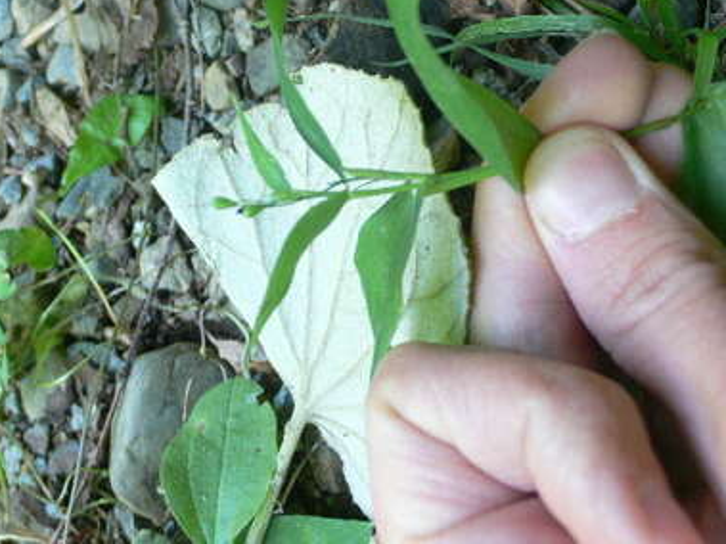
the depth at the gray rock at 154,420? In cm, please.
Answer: I'd say 29.9 centimetres.
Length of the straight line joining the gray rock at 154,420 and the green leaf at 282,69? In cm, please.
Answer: Estimated: 8.7 centimetres.
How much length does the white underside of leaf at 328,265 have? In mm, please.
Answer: 75 millimetres or so.
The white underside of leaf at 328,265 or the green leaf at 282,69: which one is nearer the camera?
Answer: The green leaf, it seems.
